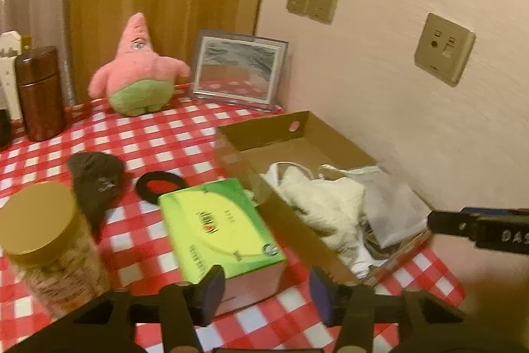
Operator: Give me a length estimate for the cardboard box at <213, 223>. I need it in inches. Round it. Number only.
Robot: 6
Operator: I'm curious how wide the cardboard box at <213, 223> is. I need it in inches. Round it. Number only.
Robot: 4
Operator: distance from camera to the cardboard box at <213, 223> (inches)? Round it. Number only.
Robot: 11
